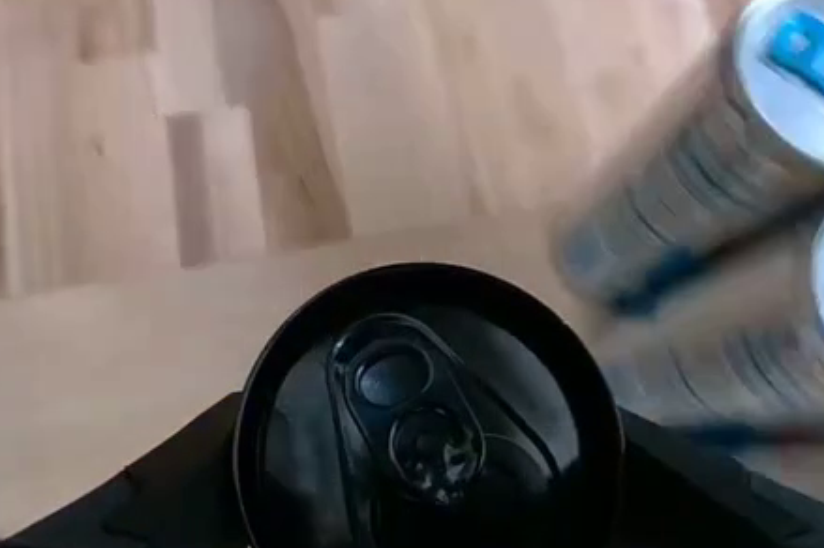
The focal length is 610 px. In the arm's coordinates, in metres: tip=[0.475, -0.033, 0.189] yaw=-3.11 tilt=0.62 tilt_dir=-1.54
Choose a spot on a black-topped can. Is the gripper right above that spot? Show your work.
Black-topped can: pixel (419, 453)
Where the gripper would land: (431, 416)
Gap right in the image ≈ -0.003 m
Gap up in the image ≈ -0.007 m
Image right, in the arm's axes = (cos(yaw), sin(yaw)) = (cos(-3.11), sin(-3.11)) = (-1.000, -0.032)
Image up, in the arm's axes = (-sin(yaw), cos(yaw)) = (0.032, -1.000)
Move = gap right * image right + gap up * image up = -0.003 * (-1.000, -0.032) + (-0.007) * (0.032, -1.000) = (0.003, 0.007) m
Goal = tip + move = (0.475, -0.033) + (0.003, 0.007) = (0.478, -0.026) m
Length of the move = sqrt(0.003^2 + 0.007^2) = 0.008 m
Lined up (within 0.02 m)? 0.008 < 0.02, so yes
